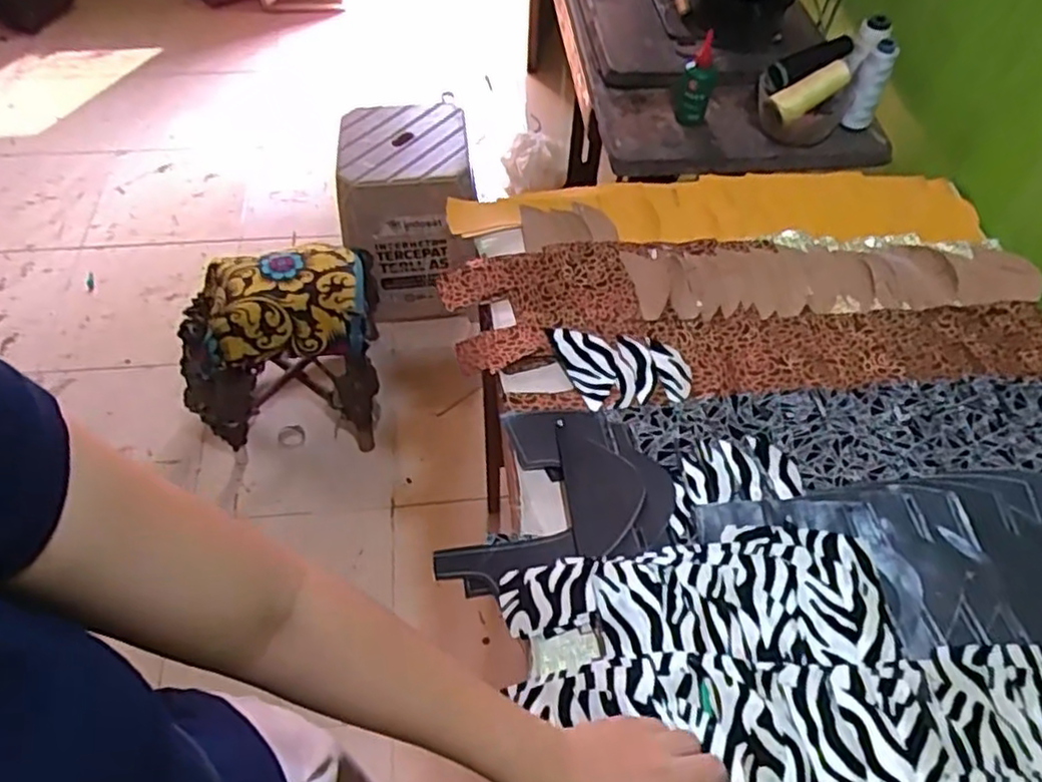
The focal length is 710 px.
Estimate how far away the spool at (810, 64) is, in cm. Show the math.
Endpoints: (761, 84), (851, 38)
True size ≈ 13.4 cm
Apparent size = √((851 − 761)² + (84 − 38)²) = 101 px
Depth = focal length × true size / apparent size = 710 × 13.4 / 101 = 94.2 cm
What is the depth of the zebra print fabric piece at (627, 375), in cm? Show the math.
Endpoints: (556, 359), (692, 376)
True size ≈ 13.9 cm
Apparent size = √((692 − 556)² + (376 − 359)²) = 137 px
Depth = focal length × true size / apparent size = 710 × 13.9 / 137 = 72.0 cm
